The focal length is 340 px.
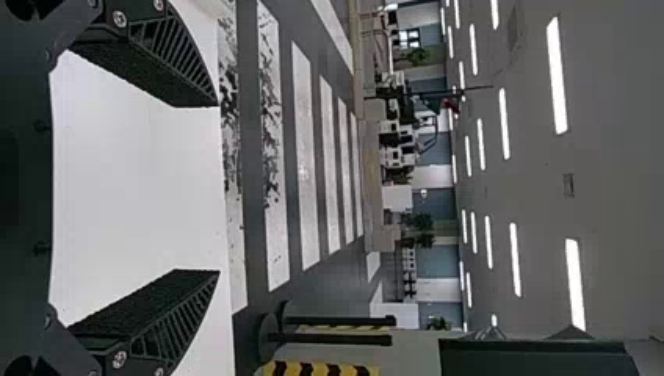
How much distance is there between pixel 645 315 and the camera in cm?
250.8

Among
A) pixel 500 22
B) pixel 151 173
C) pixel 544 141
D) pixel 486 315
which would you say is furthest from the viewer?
pixel 486 315

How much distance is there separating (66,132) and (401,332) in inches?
114.11

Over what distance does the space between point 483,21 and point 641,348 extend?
6828 millimetres

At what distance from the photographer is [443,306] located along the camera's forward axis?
1298.3 centimetres

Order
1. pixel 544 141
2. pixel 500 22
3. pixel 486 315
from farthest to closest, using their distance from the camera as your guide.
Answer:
pixel 486 315 → pixel 500 22 → pixel 544 141

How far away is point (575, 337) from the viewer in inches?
59.18

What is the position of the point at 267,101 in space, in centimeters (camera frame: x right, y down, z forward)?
(-55.4, -67.5, 268.2)

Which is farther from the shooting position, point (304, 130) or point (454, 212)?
point (454, 212)

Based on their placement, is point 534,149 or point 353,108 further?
point 353,108

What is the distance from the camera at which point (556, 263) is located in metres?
4.12

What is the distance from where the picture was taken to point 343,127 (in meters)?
5.43

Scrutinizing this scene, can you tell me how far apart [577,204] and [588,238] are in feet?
1.28

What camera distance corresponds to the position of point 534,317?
505.9cm

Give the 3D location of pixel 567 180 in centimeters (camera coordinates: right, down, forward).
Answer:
(248.6, -6.0, 364.4)

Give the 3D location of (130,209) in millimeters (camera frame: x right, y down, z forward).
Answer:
(-282, 31, 462)

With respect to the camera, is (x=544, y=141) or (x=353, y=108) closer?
(x=544, y=141)

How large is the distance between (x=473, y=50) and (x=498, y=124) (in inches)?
103.73

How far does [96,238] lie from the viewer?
1.347ft

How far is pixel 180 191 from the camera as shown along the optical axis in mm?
560

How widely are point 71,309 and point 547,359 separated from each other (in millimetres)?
1606

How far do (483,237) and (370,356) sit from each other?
7548 millimetres

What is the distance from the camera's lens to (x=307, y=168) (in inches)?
139.91
